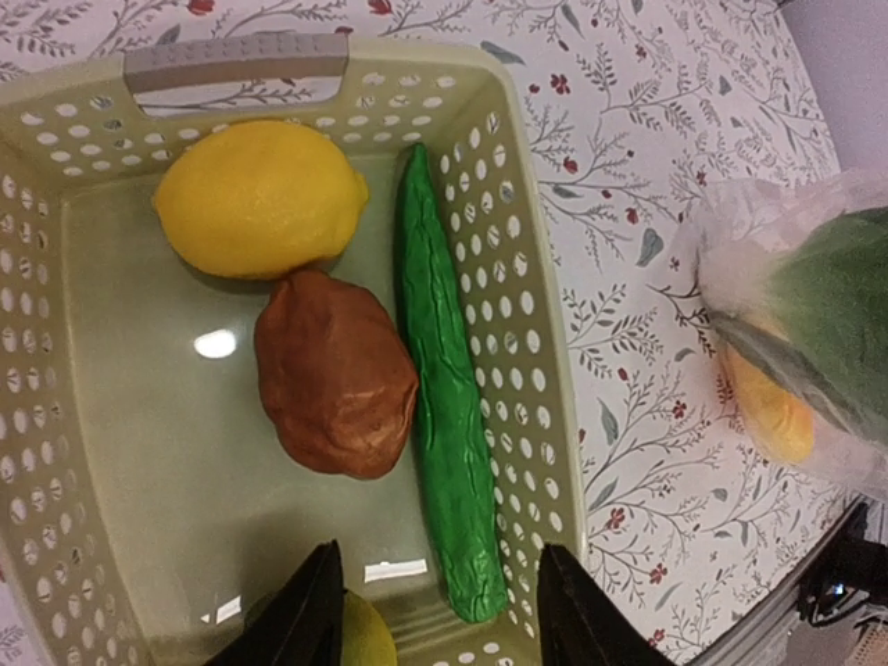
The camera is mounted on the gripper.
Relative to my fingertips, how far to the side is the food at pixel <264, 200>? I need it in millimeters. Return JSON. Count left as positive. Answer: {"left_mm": 64}
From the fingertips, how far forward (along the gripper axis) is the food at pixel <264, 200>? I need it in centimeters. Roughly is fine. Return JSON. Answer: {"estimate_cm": 10}
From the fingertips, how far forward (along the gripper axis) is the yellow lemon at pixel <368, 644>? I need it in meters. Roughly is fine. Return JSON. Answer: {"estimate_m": 0.03}
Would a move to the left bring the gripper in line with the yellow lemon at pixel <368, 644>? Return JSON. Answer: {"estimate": true}
